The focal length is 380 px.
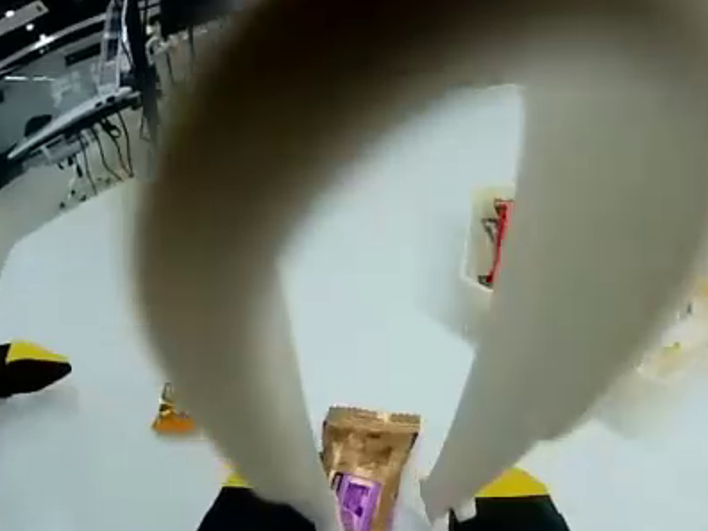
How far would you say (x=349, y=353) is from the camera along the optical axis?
0.205 metres

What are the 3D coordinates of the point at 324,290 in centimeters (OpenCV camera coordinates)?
(-2.0, 1.7, 25.2)

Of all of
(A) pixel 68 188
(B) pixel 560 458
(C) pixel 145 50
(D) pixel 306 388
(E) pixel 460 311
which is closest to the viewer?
(B) pixel 560 458

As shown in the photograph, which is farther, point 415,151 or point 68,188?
point 68,188

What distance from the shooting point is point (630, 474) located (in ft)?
0.396

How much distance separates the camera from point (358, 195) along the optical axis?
36.5 cm

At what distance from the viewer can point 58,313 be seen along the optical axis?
0.843 feet

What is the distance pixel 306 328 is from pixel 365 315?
0.037 meters

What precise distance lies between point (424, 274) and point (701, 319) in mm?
191

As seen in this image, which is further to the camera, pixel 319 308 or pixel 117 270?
pixel 117 270

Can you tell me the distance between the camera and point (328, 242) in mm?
300

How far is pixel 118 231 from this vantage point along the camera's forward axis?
36.5cm

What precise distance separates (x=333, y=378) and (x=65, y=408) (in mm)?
181

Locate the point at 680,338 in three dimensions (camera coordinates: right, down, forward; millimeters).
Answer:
(179, 38, 147)

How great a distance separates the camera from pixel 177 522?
12.7 centimetres

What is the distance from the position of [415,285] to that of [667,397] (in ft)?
0.585

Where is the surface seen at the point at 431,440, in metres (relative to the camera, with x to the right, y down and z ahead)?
(0.035, 0.080, 0.157)

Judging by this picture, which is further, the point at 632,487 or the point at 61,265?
the point at 61,265

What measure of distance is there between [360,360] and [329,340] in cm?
2.3

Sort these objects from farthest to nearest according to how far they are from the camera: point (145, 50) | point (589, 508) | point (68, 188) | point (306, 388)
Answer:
point (68, 188) > point (145, 50) > point (306, 388) > point (589, 508)

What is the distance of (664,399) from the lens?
0.147 m

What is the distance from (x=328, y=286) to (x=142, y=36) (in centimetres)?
77.3

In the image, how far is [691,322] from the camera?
6.01 inches
